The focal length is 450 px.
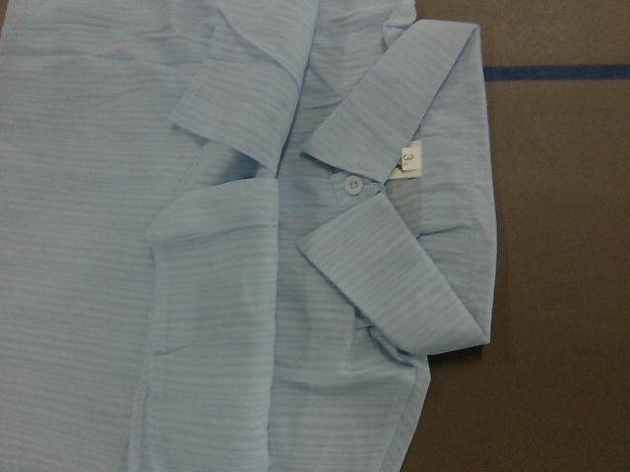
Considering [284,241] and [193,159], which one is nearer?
[284,241]

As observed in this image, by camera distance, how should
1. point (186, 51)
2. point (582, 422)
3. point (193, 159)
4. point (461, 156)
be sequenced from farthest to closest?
point (186, 51)
point (193, 159)
point (461, 156)
point (582, 422)

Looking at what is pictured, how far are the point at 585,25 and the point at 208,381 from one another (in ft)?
1.054

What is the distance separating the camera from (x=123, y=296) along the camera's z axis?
30.4 cm

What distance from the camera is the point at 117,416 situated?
282mm

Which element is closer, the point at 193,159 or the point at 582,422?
the point at 582,422

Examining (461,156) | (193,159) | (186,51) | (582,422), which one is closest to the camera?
(582,422)

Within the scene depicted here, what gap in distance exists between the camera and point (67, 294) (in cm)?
31.0

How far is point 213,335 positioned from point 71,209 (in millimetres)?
145

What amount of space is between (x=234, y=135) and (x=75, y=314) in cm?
16.1

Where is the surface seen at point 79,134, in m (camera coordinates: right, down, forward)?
(-0.179, -0.076, 0.343)

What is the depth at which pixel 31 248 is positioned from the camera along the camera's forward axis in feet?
1.066

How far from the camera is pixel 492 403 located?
0.245 meters

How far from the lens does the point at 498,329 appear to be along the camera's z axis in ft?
0.830

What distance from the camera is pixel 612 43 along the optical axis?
0.907 feet

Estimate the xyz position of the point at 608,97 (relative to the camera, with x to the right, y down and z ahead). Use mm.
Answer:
(174, -81, 269)

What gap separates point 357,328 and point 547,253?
11.6 centimetres

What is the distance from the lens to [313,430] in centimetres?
26.0

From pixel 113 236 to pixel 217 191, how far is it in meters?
0.084

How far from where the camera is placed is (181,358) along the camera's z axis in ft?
0.932

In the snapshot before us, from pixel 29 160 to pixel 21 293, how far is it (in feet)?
0.336

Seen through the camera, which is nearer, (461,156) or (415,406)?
(415,406)

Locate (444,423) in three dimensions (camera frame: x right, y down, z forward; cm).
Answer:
(7.0, 10.3, 24.7)
